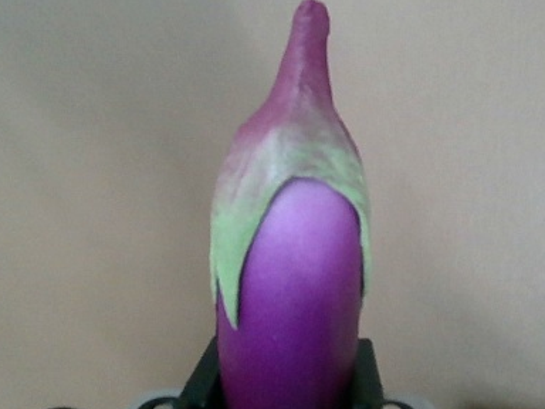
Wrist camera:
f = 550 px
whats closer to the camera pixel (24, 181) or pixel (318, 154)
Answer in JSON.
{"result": "pixel (318, 154)"}

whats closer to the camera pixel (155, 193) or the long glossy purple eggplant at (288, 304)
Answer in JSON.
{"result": "long glossy purple eggplant at (288, 304)"}

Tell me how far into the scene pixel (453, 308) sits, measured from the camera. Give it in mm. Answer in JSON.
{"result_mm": 292}

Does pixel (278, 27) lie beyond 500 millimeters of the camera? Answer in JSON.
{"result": false}

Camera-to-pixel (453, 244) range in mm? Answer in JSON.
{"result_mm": 286}

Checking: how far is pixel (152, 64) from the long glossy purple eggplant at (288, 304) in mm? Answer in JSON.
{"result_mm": 243}

